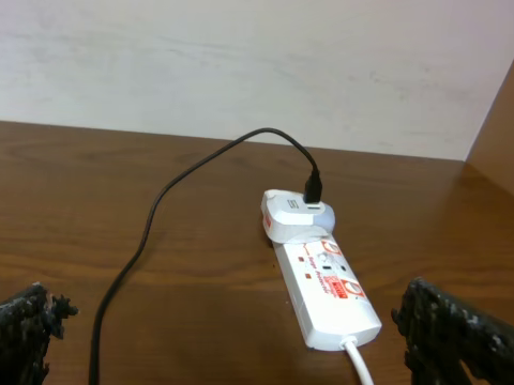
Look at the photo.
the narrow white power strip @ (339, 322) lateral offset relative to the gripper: Right by 0.096 m
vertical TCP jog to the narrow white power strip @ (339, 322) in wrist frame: Down by 0.139 m
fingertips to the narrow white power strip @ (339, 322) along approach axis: 0.137 m
